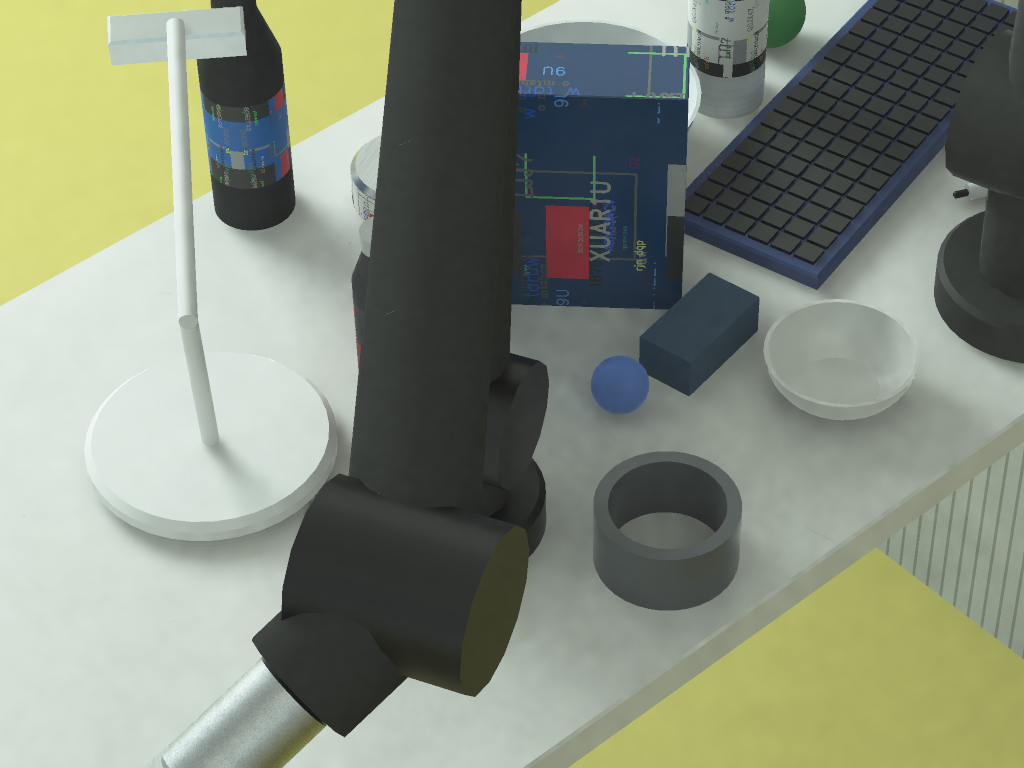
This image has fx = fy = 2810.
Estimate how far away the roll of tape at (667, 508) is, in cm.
185.6
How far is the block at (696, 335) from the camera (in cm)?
200.7
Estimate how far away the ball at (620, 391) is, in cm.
188.9
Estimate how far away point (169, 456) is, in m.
1.867
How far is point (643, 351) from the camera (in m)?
1.928
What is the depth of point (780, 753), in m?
2.637
